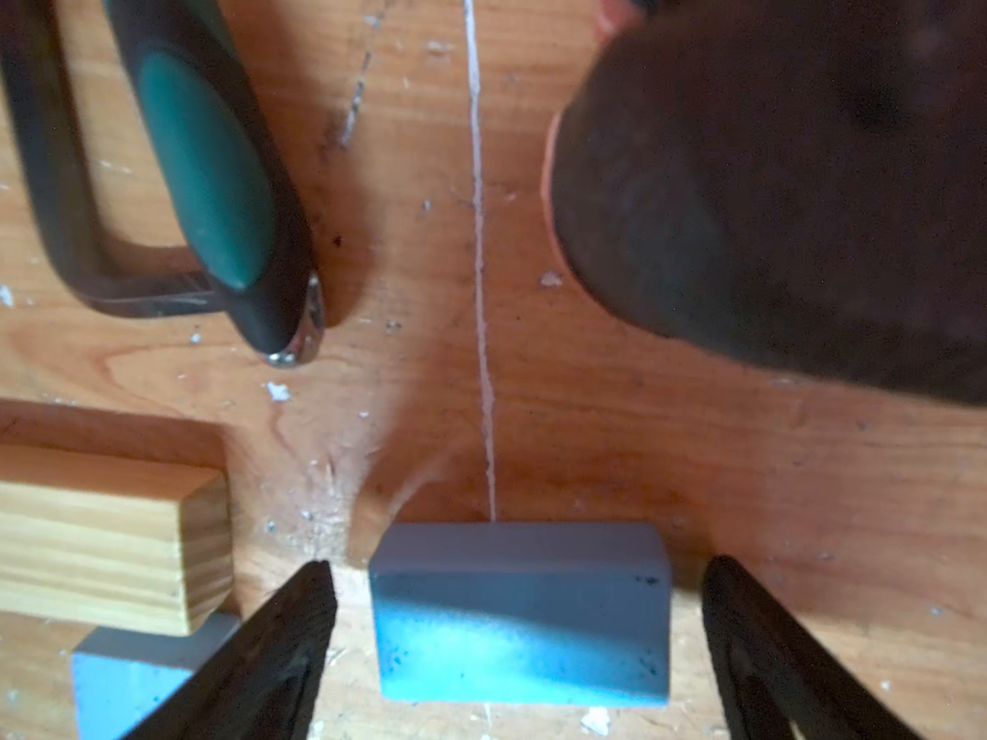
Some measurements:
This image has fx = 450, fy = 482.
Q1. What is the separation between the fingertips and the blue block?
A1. 1.0 centimeters

